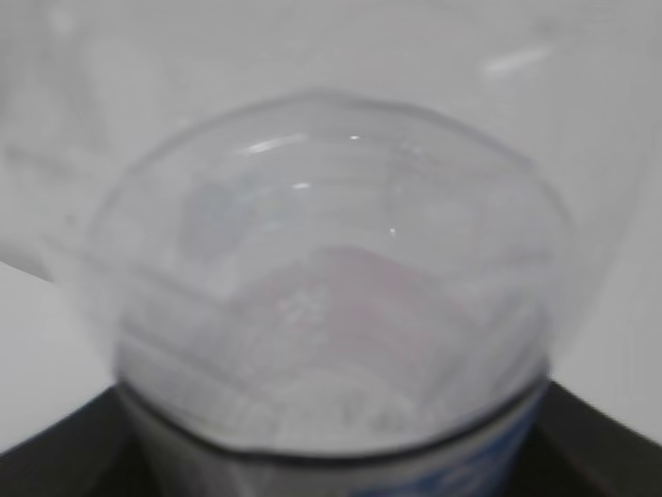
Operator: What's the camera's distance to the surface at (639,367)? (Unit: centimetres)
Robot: 36.9
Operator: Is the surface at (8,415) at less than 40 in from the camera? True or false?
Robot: true
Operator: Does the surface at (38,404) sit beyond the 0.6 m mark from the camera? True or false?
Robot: false
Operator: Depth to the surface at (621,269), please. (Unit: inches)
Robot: 13.7
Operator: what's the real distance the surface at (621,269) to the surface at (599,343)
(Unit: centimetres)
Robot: 6.1
